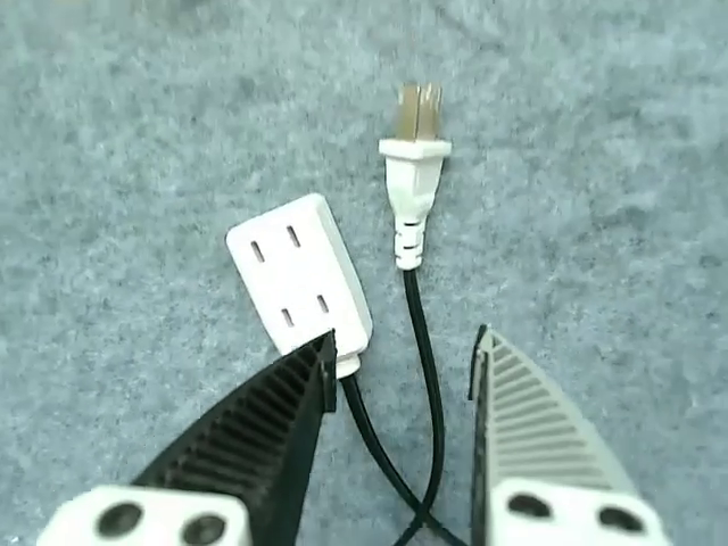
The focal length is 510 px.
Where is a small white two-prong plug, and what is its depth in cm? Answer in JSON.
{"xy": [415, 154], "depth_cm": 15.1}
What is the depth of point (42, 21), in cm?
16.1
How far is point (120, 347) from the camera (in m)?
0.179
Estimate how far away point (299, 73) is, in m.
0.161
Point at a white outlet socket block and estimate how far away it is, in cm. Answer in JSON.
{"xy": [291, 261], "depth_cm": 15.1}
